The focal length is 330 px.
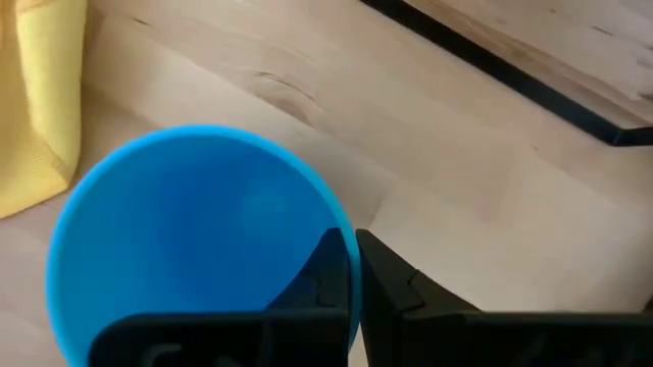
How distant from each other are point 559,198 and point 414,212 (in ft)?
0.270

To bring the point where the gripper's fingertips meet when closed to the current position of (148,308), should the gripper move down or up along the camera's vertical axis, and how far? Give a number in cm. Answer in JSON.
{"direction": "down", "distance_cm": 2.6}

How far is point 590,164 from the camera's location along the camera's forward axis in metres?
0.183

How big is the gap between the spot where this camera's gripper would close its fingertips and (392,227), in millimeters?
85

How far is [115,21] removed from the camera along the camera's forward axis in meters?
0.183

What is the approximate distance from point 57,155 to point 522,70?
258 millimetres

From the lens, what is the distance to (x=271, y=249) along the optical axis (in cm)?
15.8

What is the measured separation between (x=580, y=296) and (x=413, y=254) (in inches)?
3.95

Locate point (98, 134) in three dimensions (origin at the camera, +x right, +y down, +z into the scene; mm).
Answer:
(-130, -30, 189)

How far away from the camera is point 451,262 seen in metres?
0.190

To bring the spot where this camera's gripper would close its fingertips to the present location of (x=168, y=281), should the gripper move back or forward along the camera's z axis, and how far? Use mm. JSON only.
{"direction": "forward", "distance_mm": 21}

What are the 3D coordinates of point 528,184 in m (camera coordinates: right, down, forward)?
(0.115, -0.001, 0.185)

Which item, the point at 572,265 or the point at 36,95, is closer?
the point at 36,95

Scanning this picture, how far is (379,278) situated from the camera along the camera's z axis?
0.074 metres

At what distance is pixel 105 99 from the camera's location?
0.187 m

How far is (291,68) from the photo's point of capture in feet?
0.601

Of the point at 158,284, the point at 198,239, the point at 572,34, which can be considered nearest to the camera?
the point at 158,284

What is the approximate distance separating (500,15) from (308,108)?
11.6 centimetres

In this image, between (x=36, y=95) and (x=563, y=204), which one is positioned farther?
(x=563, y=204)

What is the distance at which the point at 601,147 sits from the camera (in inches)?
7.16

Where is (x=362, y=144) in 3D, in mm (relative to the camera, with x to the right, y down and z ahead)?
(22, -23, 186)

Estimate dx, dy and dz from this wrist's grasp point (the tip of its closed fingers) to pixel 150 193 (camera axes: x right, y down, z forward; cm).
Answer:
(-7.4, -1.6, 1.1)

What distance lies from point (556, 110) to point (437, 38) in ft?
0.255

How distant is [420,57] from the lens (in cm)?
18.1

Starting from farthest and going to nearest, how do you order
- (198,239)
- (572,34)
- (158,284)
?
(572,34) → (198,239) → (158,284)

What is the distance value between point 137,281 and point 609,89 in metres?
0.249

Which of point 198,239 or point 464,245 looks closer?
point 198,239
